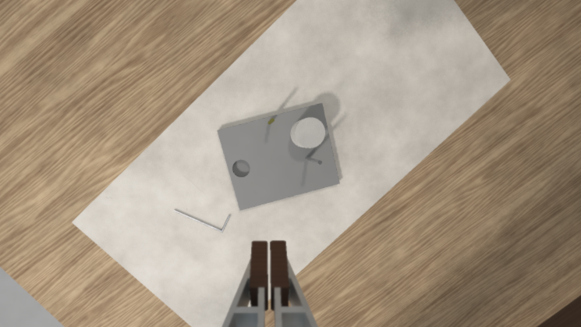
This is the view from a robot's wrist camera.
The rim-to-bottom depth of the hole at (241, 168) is 1 cm.
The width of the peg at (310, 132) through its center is 3 cm.
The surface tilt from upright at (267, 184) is 90°.
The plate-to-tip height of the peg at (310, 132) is 4 cm.
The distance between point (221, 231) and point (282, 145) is 14 cm.
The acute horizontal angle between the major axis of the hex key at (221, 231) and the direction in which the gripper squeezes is 27°.
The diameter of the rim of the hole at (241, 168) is 2 cm.
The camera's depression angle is 80°.
